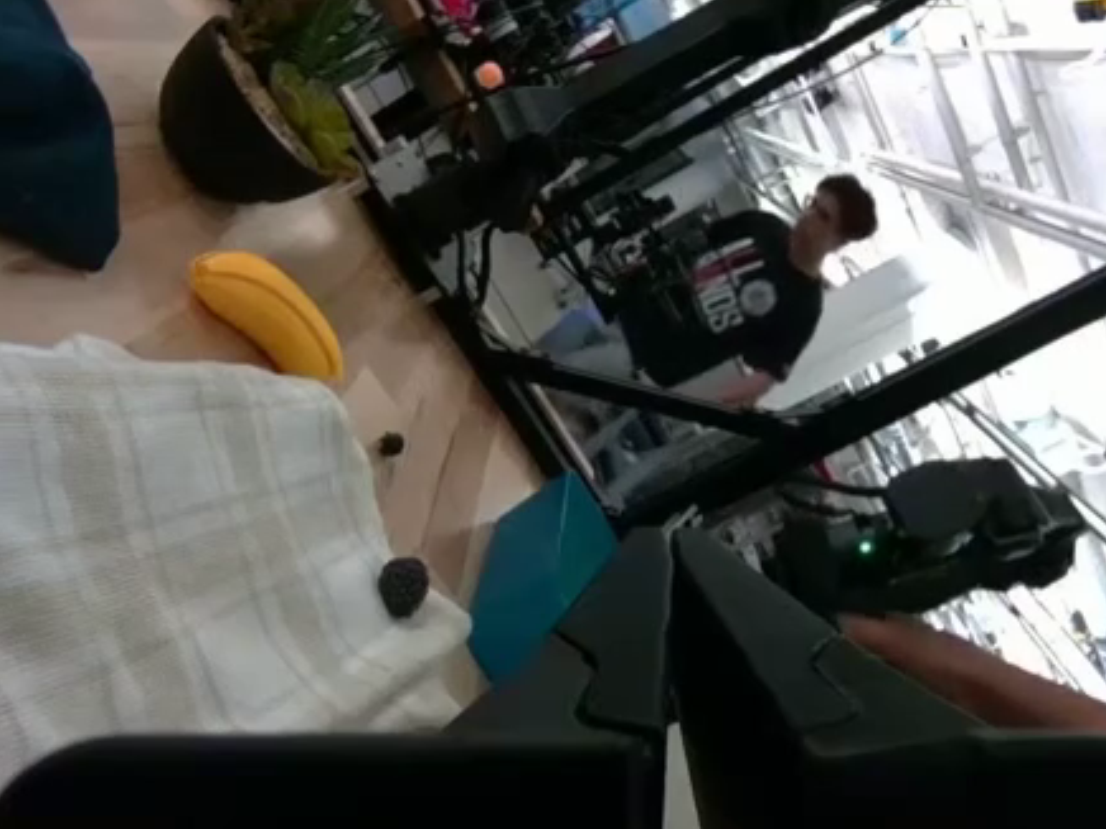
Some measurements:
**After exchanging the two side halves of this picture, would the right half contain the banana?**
Yes.

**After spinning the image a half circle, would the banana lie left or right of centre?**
Right.

